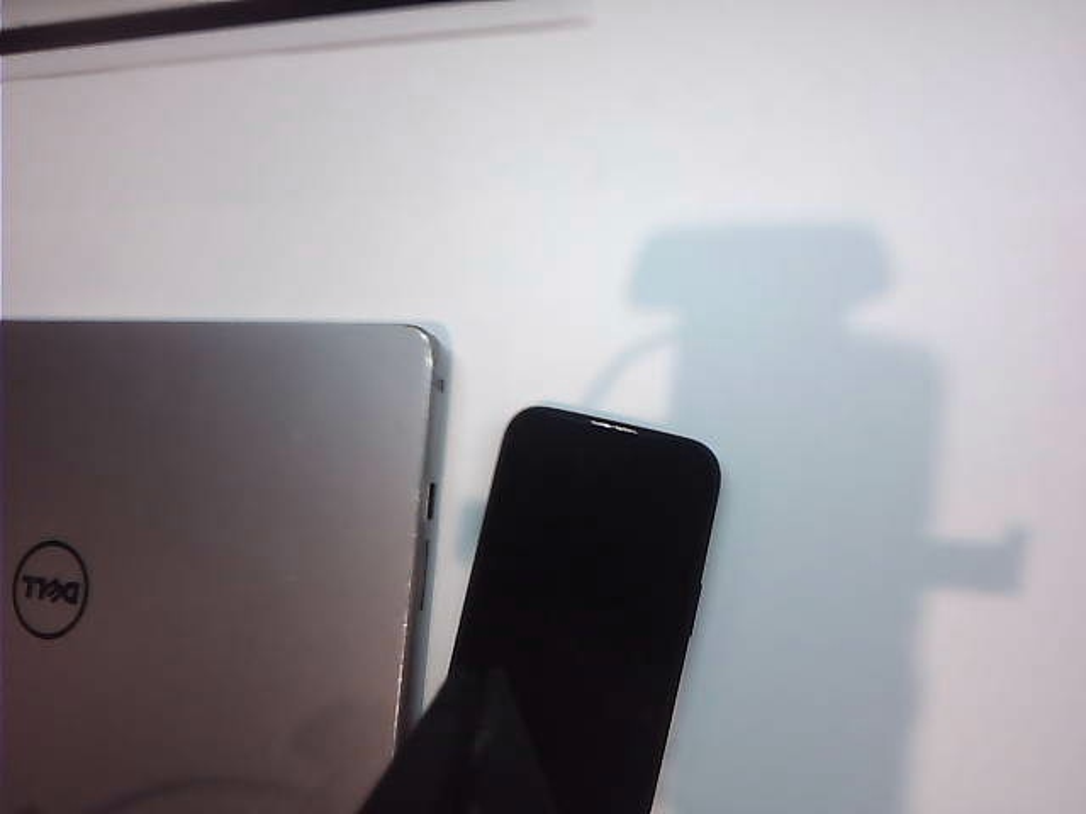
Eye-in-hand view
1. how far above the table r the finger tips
about 18.0cm
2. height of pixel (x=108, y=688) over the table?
about 2.2cm
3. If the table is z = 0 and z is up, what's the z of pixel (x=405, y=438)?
about 1.9cm
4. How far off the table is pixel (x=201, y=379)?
about 2.0cm
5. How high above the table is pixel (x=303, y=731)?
about 2.1cm
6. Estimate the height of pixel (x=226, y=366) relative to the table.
about 2.0cm
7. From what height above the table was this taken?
about 27.2cm
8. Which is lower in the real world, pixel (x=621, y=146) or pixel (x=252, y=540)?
pixel (x=621, y=146)
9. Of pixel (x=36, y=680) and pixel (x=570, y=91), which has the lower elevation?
pixel (x=570, y=91)
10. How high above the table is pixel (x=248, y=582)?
about 2.1cm
